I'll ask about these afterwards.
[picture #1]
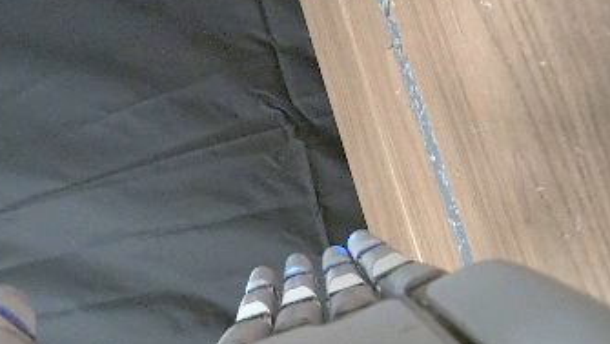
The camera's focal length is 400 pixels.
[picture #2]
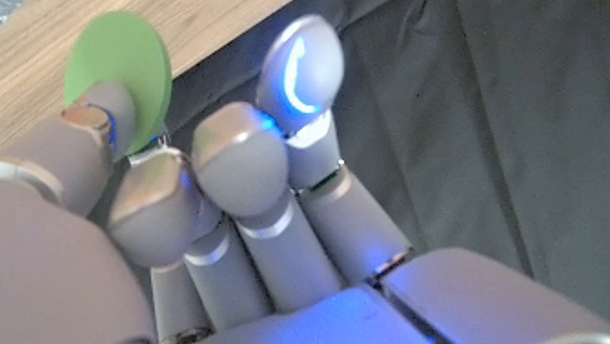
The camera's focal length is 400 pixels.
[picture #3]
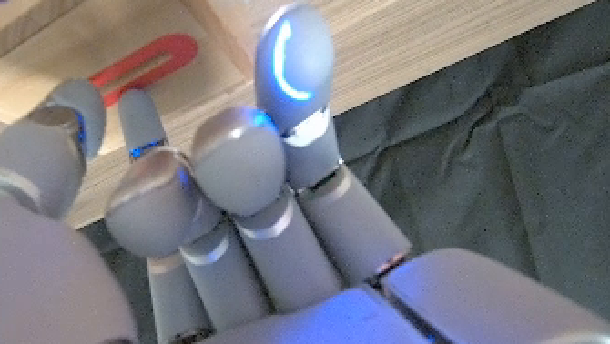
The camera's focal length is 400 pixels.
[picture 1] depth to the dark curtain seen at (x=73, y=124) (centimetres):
63.1
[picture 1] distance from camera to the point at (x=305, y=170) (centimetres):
63.6
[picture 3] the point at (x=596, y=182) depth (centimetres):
48.8
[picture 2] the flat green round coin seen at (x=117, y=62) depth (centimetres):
11.2
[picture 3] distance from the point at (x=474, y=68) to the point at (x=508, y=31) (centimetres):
6.0
